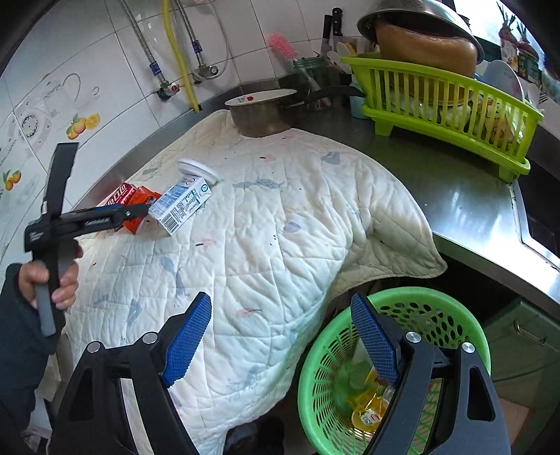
What's the distance to the green basket at pixel [438, 298] from the camera position? I need it in millimeters. Answer in JSON.
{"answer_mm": 231}
Along the viewing direction, how far away is the point at [305, 198]? I need it in millimeters. Answer in JSON.
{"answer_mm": 306}
